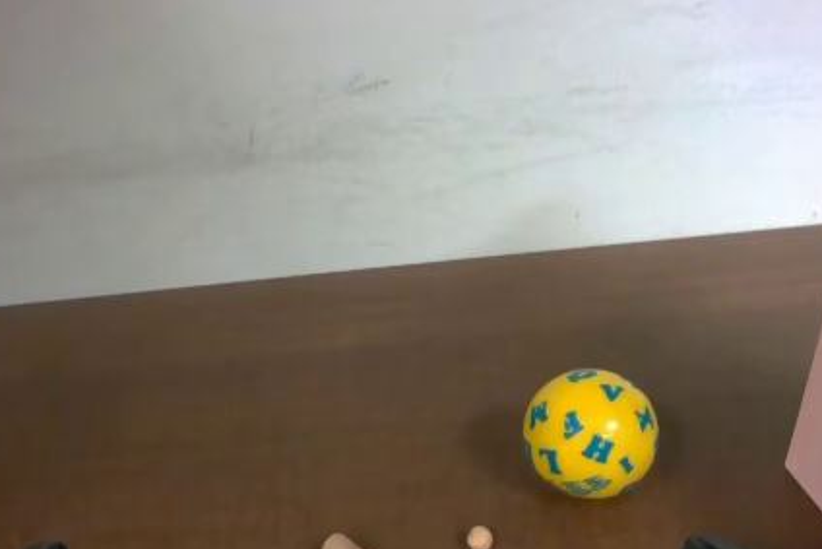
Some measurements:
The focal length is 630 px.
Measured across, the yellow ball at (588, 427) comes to 6.7 centimetres.
